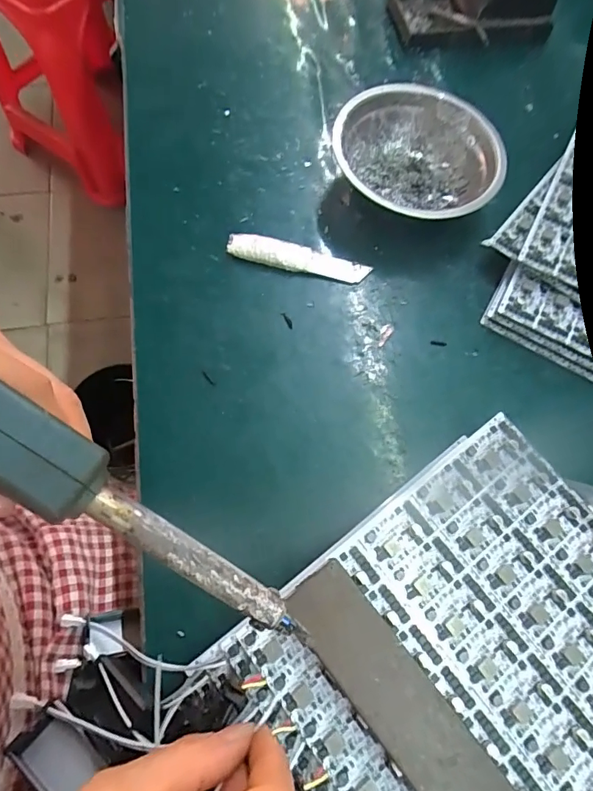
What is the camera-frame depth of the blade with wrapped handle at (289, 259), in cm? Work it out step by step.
Edges: (227, 241), (366, 276)
Physical span parallel to the image plane ≈ 10.6 cm
Apparent span = √((366 − 227)² + (276 − 241)²) = 143 px
Focal length ≈ 460 px
Distance from the camera = focal length × physical span ÷ apparent span = 460 × 10.6 ÷ 143 = 34.1 cm
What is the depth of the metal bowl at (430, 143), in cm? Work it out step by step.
Edges: (332, 151), (506, 151)
Physical span parallel to the image plane ≈ 13.6 cm
Apparent span = 506 − 332 = 174 px
Distance from the camera = focal length × physical span ÷ apparent span = 460 × 13.6 ÷ 174 = 36.0 cm
